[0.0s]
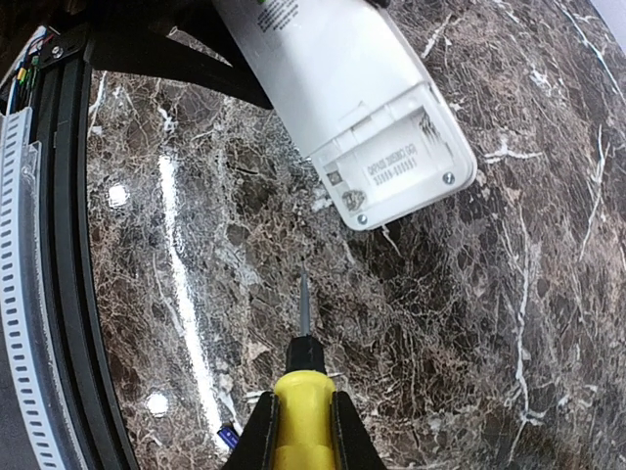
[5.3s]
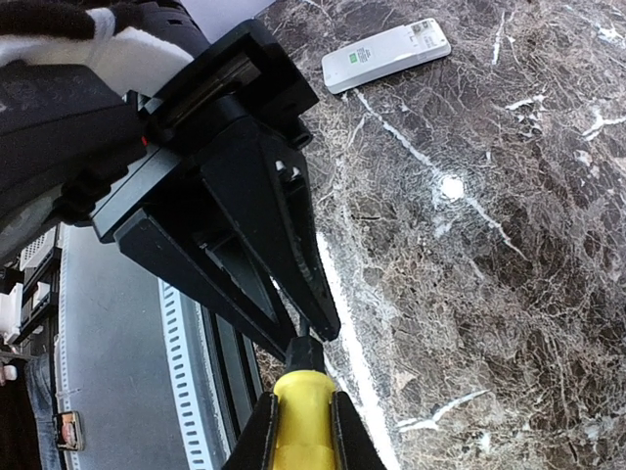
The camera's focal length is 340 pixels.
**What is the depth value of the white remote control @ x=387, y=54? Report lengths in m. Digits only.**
0.300

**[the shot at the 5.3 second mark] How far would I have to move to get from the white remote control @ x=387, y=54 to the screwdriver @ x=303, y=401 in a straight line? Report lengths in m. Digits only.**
0.326

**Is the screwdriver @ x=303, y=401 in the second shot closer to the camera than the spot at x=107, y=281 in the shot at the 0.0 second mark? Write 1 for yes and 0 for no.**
1

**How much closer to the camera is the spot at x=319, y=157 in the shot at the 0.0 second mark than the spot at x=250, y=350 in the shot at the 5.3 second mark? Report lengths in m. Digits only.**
0.177

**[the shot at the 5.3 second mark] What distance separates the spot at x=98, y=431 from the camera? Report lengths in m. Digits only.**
0.392

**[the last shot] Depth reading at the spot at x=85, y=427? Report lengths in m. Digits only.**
0.413

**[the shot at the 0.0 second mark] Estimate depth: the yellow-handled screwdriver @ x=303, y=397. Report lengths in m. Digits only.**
0.086

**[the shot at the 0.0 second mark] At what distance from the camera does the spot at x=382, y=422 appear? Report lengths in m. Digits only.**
0.221

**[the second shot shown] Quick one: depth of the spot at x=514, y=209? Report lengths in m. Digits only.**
0.217

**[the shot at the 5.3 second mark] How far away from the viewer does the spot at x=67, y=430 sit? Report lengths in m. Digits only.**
0.424

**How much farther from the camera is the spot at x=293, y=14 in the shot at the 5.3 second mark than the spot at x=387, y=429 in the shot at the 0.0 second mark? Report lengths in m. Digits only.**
0.216

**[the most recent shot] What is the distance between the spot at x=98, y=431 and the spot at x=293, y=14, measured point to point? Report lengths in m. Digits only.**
0.706

